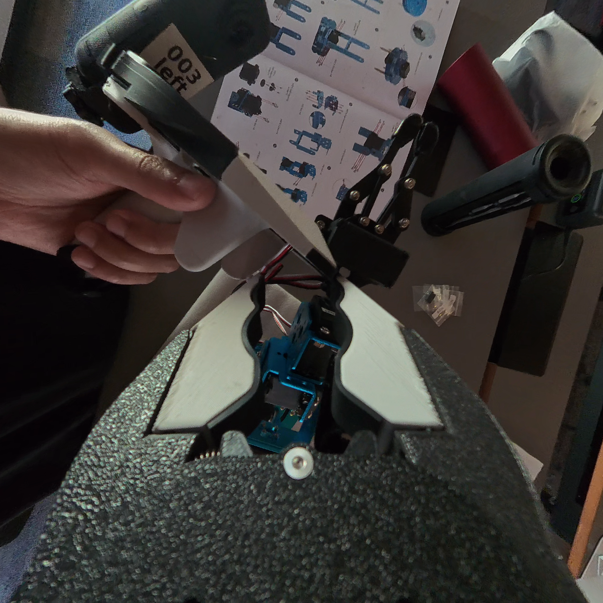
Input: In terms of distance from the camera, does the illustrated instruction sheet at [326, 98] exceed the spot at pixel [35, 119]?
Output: yes
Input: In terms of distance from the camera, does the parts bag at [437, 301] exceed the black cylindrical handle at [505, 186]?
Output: yes
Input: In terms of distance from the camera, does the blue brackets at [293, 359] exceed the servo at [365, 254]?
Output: yes
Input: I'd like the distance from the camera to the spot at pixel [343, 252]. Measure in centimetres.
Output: 12.3 centimetres from the camera.
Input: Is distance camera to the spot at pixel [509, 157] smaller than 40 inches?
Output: yes
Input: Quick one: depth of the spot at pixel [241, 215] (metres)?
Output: About 0.121 metres.
